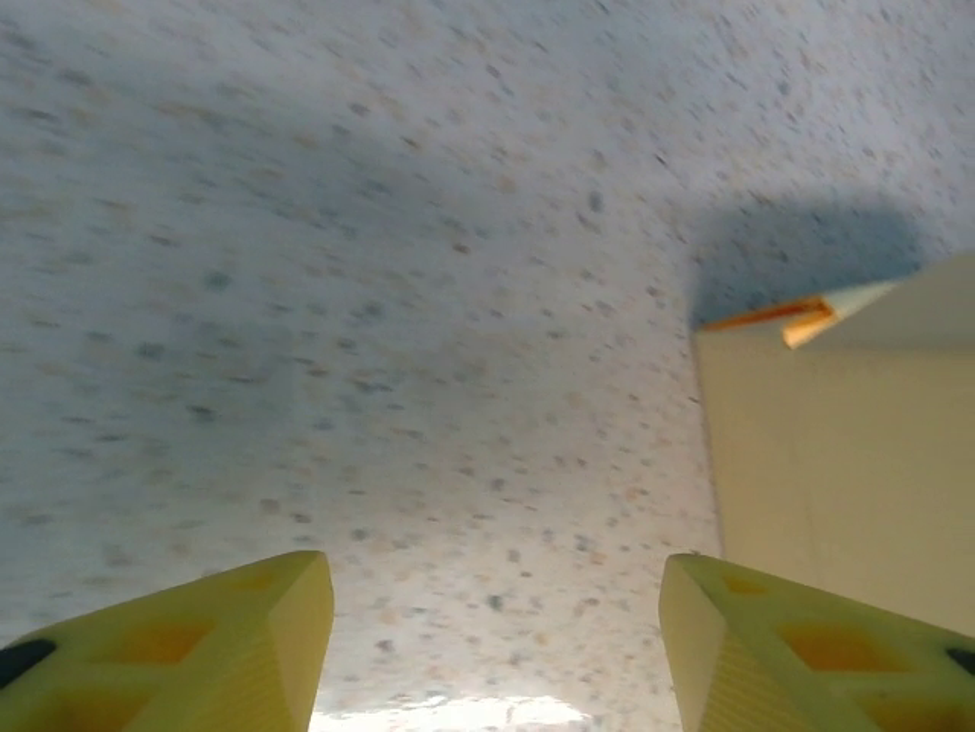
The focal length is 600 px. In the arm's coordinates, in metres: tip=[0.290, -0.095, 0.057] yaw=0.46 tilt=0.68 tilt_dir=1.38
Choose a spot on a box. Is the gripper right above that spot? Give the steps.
Box: pixel (853, 443)
Spot straight below the gripper: (406, 523)
Error right in the image: about 0.084 m
Error up in the image: about 0.019 m
Image right, in the arm's axes = (cos(yaw), sin(yaw)) = (cos(0.46), sin(0.46)) = (0.896, 0.444)
Image up, in the arm's axes = (-sin(yaw), cos(yaw)) = (-0.444, 0.896)
Move = error right * image right + error up * image up = 0.084 * (0.896, 0.444) + 0.019 * (-0.444, 0.896) = (0.067, 0.054) m
Goal = tip + move = (0.290, -0.095) + (0.067, 0.054) = (0.357, -0.041) m
Distance to move = sqrt(0.067^2 + 0.054^2) = 0.086 m
Lined up (within 0.02 m)? 0.086 >= 0.02, so no
